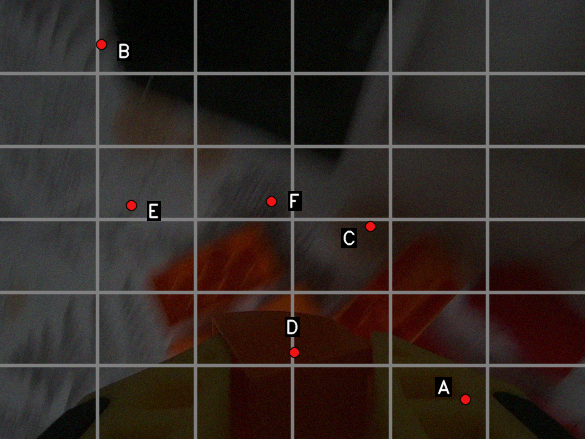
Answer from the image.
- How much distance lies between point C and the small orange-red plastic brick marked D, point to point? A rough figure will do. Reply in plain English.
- The distance is about 12 centimeters.
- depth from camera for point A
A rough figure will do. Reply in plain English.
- Point A sits about 6 centimeters away.
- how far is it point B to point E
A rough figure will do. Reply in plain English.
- 11 centimeters
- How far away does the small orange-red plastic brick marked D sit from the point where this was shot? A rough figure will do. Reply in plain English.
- Close to 8 centimeters.
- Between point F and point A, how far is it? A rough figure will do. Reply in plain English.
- I get 15 centimeters.
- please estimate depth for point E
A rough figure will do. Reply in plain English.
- 21 centimeters.
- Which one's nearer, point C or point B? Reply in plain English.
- The nearer one is point C.
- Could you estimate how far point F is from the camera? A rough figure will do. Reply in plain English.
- Roughly 20 centimeters from the viewpoint.
